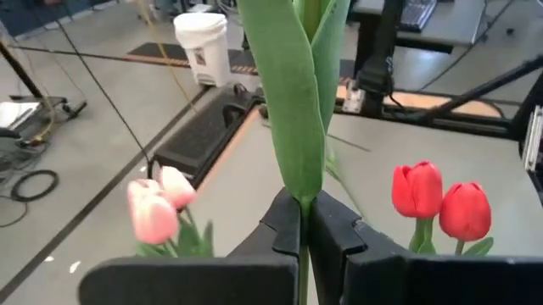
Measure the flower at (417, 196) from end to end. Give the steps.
True size ≈ 4.2 cm
Edge pixels: (417, 163), (417, 217)
Apparent size = 217 − 163 = 54 px
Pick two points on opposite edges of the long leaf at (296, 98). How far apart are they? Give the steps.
True size ≈ 1.6 cm
Edge pixels: (267, 106), (318, 93)
Apparent size = √((318 − 267)² + (106 − 93)²) = 53 px
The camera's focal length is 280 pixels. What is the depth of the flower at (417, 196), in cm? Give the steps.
Depth = focal length × true size ÷ apparent size = 280 × 4.2 ÷ 54 = 21.8 cm
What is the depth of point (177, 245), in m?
0.28
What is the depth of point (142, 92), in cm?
273.5
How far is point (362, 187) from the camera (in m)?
0.62
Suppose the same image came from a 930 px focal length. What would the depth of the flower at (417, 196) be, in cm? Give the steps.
Depth = focal length × true size ÷ apparent size = 930 × 4.2 ÷ 54 = 72.3 cm
